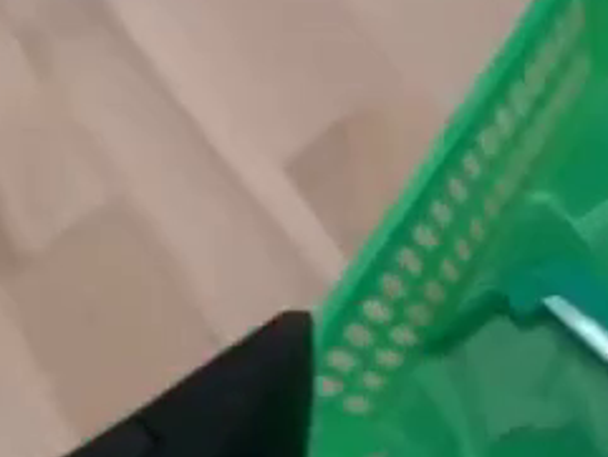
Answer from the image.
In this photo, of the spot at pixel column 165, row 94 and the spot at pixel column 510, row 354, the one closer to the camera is the spot at pixel column 510, row 354.
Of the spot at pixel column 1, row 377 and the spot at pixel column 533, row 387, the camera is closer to the spot at pixel column 533, row 387.
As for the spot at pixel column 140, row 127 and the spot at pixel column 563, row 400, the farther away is the spot at pixel column 140, row 127.
